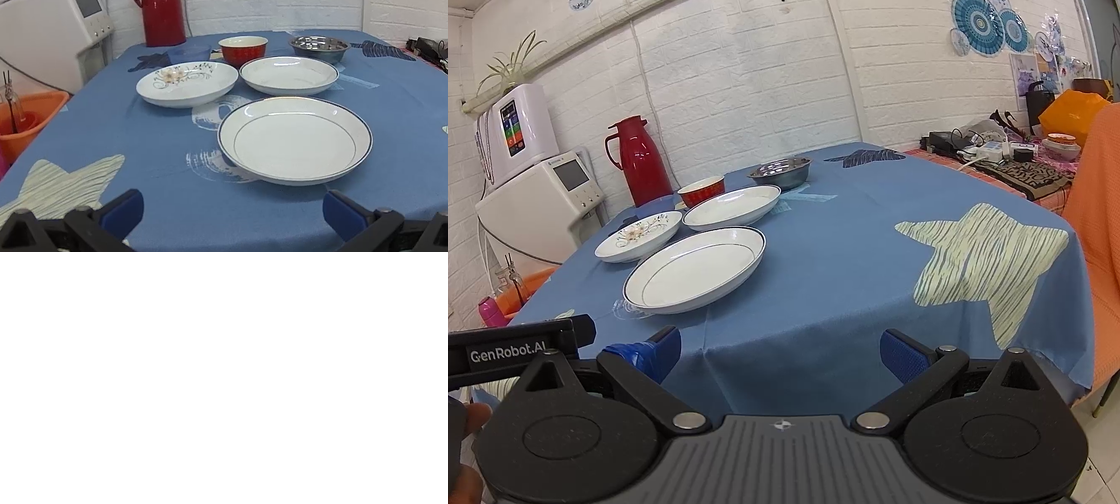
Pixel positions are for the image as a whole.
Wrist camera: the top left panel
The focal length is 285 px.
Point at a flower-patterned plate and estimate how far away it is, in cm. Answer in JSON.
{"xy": [187, 87], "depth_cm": 52.3}
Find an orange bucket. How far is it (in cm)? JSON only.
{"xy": [27, 121], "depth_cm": 70.4}
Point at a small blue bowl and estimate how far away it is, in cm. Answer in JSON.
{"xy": [188, 52], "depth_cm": 77.4}
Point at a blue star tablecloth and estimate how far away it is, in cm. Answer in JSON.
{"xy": [161, 145], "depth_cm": 36.4}
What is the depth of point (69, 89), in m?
0.800
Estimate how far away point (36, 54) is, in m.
0.719
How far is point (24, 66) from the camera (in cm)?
73.0
